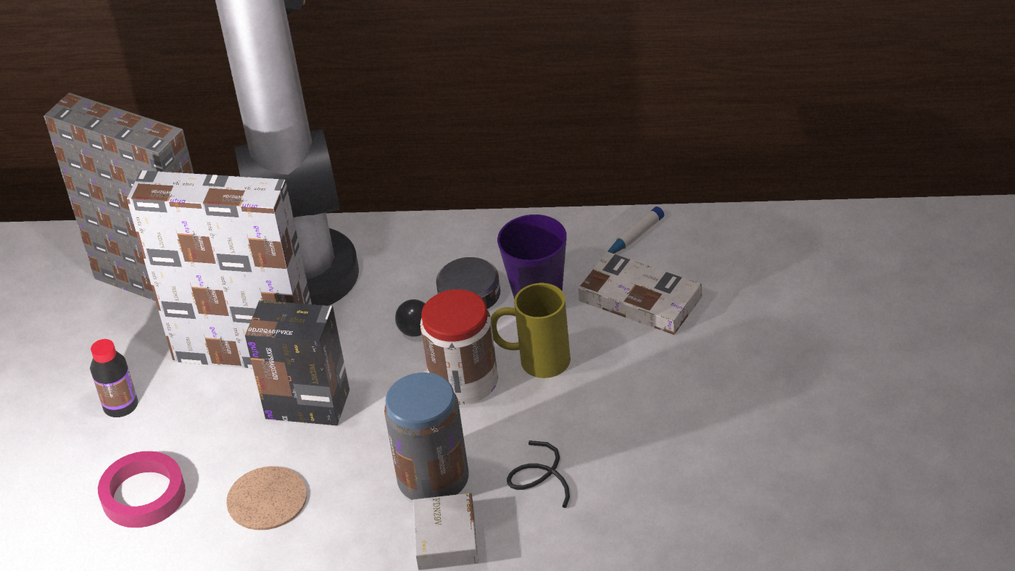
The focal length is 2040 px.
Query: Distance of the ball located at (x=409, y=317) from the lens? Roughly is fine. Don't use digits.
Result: two hundred sixty-eight centimetres
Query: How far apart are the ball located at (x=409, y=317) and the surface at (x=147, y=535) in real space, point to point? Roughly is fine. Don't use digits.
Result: forty-five centimetres
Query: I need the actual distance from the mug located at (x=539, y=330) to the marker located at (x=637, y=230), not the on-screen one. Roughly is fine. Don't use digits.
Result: thirty centimetres
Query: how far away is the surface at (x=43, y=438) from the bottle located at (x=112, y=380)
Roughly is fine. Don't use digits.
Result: thirteen centimetres
